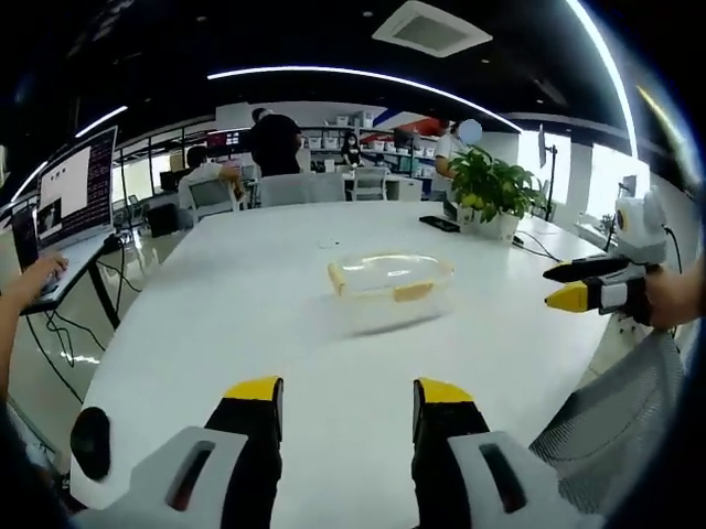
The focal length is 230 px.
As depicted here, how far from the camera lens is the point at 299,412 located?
20.1 cm

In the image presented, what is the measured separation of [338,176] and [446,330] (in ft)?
3.405

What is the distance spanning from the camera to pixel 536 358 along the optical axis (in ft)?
0.803

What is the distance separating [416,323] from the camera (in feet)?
1.094

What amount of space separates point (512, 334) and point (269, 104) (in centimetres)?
610.9

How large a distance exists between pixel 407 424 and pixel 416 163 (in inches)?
189.78

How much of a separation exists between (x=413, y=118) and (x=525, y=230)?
19.761ft

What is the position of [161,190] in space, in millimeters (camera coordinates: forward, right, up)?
(3460, -3924, 1738)

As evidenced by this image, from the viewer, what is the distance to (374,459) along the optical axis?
15.8 cm

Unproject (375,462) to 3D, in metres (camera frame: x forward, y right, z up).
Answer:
(0.155, 0.023, -0.167)

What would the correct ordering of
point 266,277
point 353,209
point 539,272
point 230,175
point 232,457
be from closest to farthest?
1. point 232,457
2. point 266,277
3. point 539,272
4. point 353,209
5. point 230,175

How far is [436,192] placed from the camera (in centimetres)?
161.2

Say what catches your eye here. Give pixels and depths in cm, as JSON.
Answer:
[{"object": "bench", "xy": [276, 298], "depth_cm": 38.4}, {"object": "food container", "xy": [388, 289], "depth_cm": 29.3}]

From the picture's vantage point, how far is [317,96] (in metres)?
4.476

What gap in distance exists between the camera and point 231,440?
52 mm

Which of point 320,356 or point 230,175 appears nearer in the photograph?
point 320,356

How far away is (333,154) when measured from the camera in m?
5.114

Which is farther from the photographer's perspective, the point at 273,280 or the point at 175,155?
the point at 175,155
